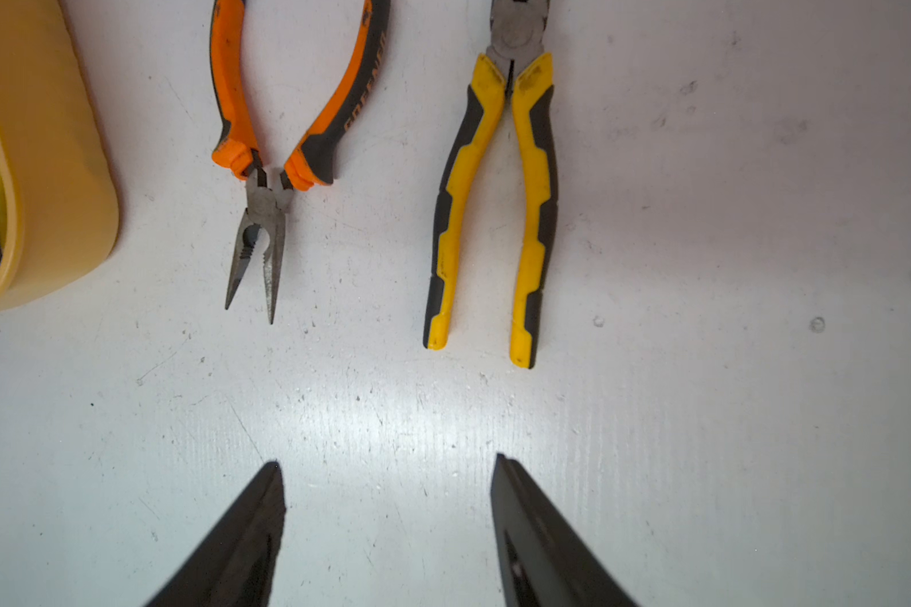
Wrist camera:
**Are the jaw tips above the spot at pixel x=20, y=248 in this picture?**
no

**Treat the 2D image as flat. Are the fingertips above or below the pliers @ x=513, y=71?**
below

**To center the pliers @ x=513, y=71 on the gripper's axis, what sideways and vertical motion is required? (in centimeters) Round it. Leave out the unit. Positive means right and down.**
(5, -8)

